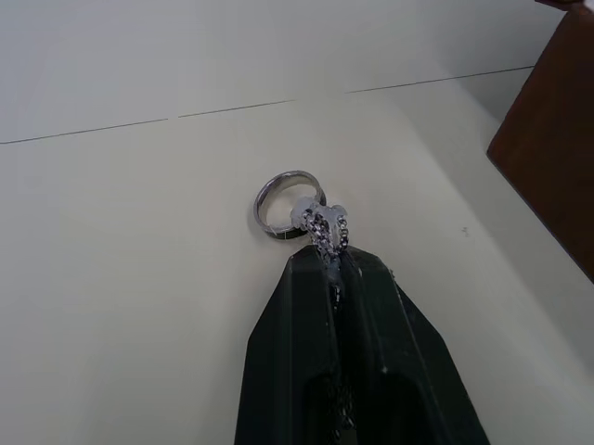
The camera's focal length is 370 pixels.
Is the spot at (557, 110) located more distant from the camera compared to the spot at (289, 284)?
(A) No
(B) Yes
(B)
Is the spot at (144, 117) located more distant from the camera compared to the spot at (174, 208)?
(A) No
(B) Yes
(B)
Is the spot at (535, 299) located more distant from the camera compared to the spot at (382, 173)?
(A) No
(B) Yes
(A)
So how far away from us is the spot at (300, 231) in this picture?
(A) 6cm
(B) 3cm
(C) 21cm
(D) 11cm
(D)
Measure the straight-line distance from the spot at (535, 299) to the spot at (382, 173).
(A) 6cm
(B) 13cm
(A)
